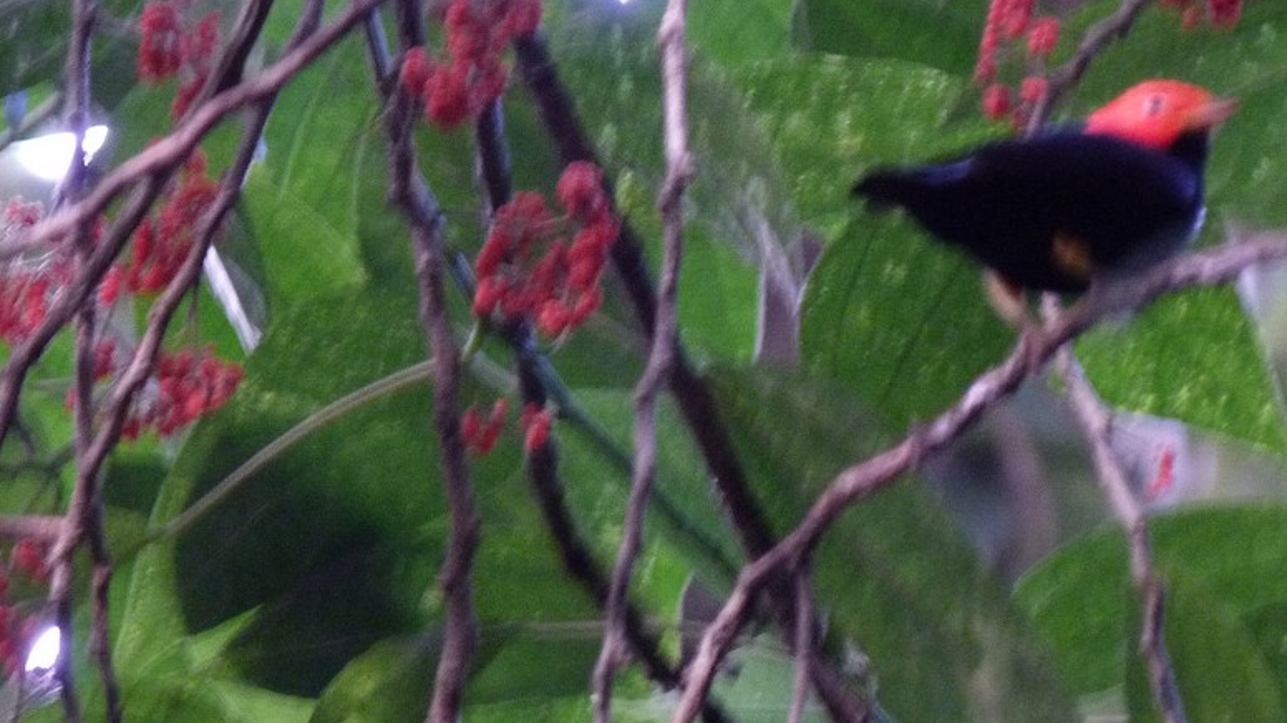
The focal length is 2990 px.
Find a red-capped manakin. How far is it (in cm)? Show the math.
Pixel: (1072, 191)
Edges: (853, 191), (1203, 160)
Span in the image = sqrt((1203 - 853)**2 + (191 - 160)**2) = 351 px
True span ~ 8.9 cm
Depth = focal length * true span / span in the image = 2990 * 8.9 / 351 = 75.8 cm
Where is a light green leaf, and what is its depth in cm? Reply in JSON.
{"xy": [1221, 569], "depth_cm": 75.2}
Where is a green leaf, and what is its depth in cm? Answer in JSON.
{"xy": [916, 599], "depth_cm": 67.3}
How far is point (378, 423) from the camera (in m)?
0.740
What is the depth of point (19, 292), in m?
0.722
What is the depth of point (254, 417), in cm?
74.6
